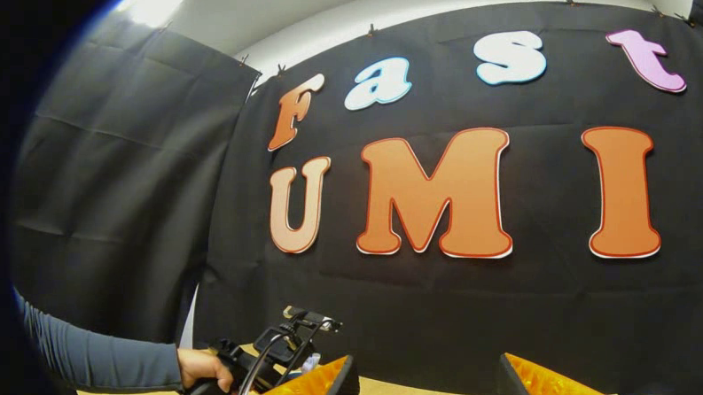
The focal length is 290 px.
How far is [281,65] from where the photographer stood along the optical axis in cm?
126.1

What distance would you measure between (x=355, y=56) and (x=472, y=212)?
76.5 centimetres

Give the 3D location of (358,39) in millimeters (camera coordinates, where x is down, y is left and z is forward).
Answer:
(-695, 23, 941)

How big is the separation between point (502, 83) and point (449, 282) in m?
0.512

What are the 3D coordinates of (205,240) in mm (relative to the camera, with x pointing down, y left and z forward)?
(153, 567, 966)

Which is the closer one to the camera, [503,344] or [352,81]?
[503,344]

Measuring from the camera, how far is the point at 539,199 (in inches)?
16.82

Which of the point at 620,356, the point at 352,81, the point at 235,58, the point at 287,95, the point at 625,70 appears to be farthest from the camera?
the point at 235,58

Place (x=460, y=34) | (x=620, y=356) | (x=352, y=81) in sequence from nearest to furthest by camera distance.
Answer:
(x=620, y=356) < (x=460, y=34) < (x=352, y=81)

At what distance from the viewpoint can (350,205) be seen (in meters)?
0.699

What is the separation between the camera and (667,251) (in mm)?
243

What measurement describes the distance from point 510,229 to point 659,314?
366 millimetres

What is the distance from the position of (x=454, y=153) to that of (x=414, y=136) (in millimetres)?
117

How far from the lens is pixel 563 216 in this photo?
39.3 centimetres

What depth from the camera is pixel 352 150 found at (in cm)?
74.4

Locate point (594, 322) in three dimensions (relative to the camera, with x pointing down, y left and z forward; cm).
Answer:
(24.2, -41.7, 31.4)

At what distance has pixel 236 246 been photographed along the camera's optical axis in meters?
0.948

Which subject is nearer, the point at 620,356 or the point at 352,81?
the point at 620,356

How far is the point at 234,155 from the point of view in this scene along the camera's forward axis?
1.075 metres

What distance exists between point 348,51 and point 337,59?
54mm

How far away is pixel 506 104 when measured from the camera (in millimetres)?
512

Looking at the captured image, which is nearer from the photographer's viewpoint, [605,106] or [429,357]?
[605,106]

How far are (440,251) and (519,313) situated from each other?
0.212 m
